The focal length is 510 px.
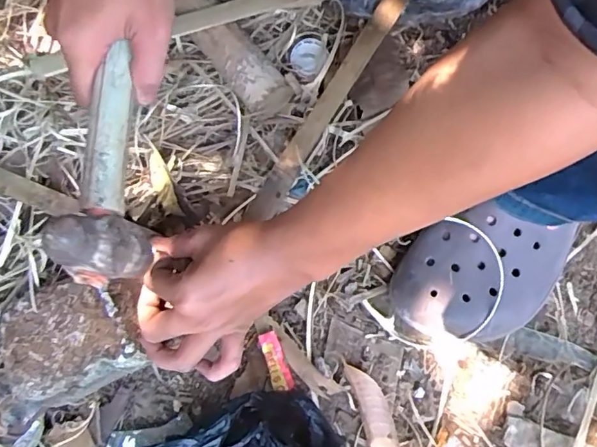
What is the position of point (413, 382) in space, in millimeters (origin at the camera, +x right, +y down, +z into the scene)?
(99, 137, 444)

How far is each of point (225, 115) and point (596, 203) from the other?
32.5 cm

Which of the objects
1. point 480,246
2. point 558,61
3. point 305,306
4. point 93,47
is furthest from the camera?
point 305,306

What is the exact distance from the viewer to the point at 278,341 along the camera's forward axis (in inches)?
17.40

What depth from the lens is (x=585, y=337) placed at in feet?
1.468

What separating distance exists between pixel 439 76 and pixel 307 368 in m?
0.269

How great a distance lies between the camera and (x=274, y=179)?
1.425 ft

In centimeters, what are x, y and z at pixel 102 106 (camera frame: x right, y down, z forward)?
(-11.7, -7.0, 30.1)

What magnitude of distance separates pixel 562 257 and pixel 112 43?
0.389 m

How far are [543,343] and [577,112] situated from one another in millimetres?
285

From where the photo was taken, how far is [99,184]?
0.956 feet

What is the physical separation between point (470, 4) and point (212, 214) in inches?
13.16

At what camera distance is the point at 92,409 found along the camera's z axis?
1.434ft

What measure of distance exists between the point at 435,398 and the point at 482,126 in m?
0.279

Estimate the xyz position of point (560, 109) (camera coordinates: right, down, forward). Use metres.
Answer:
(0.112, -0.049, 0.222)

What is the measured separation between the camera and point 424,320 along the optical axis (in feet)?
1.375

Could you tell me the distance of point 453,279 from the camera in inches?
16.51

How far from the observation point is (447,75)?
0.862 feet

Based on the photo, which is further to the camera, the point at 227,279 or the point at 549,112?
the point at 227,279

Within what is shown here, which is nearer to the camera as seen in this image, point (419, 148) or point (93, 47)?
point (419, 148)

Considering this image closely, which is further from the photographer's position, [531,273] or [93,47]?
[531,273]

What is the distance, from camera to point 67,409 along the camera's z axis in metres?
0.437

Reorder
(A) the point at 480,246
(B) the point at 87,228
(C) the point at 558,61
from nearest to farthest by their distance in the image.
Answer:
(C) the point at 558,61, (B) the point at 87,228, (A) the point at 480,246
